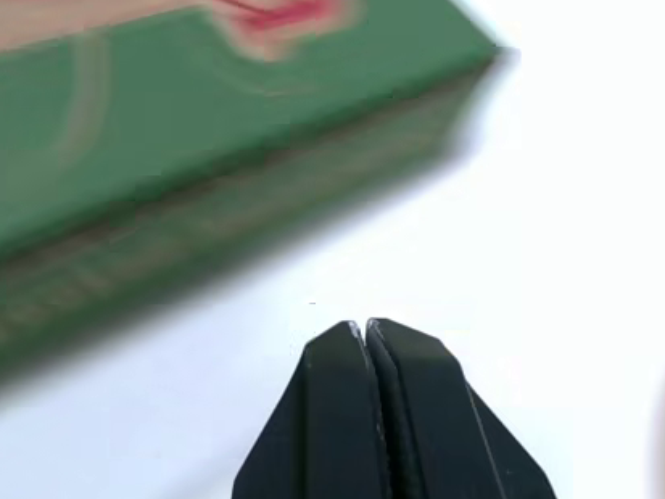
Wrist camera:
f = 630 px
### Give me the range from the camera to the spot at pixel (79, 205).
11.3 cm

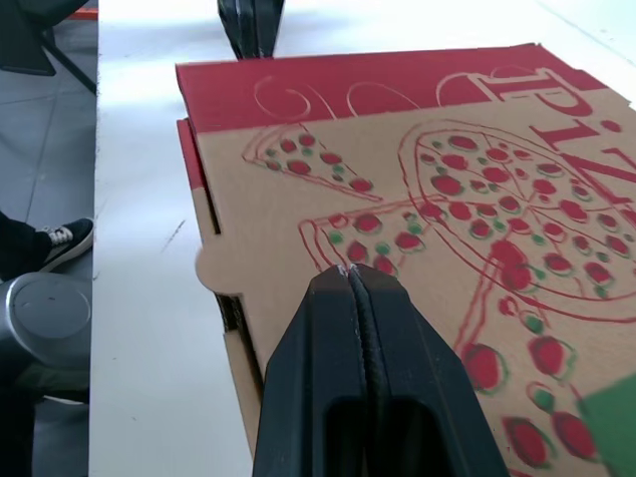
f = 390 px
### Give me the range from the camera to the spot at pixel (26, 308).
31.7 cm

